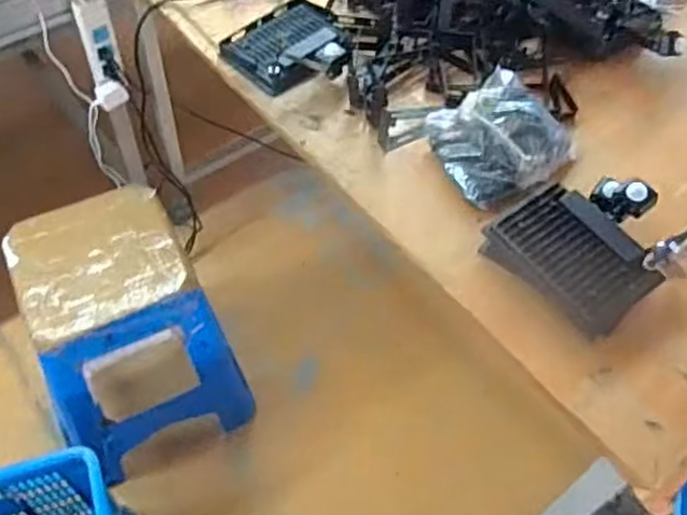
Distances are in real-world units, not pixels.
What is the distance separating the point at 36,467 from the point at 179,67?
967 millimetres

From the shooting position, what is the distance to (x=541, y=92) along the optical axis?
42.15 inches

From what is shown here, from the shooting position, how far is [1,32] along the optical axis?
1371 millimetres

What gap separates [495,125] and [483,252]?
0.591ft

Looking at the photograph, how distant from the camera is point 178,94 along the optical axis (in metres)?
1.755

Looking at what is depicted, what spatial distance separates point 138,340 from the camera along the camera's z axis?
122.3cm

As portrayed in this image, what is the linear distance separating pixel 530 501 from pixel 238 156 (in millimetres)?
1089

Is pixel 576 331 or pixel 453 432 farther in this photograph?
pixel 453 432

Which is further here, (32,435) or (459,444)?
(32,435)

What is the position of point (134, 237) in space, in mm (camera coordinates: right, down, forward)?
(-373, -36, 1257)

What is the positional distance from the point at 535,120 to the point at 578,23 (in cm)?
23.9

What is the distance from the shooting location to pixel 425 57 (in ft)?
3.696

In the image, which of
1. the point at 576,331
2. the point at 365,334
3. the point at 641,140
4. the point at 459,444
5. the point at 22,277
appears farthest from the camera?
the point at 365,334

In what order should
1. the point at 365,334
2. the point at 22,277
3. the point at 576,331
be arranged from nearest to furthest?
the point at 576,331 < the point at 22,277 < the point at 365,334

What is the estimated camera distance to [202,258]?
1847mm

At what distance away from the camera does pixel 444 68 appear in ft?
3.504

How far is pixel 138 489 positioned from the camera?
1.490 metres

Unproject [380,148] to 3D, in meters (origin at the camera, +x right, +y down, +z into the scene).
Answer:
(0.052, -0.155, 0.989)

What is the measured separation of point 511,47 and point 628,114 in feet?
0.685

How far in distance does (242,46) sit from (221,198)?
2.589ft

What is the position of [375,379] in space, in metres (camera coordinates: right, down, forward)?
(0.080, 0.300, 1.754)

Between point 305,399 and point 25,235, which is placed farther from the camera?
point 305,399

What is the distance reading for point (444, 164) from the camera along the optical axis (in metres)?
0.984
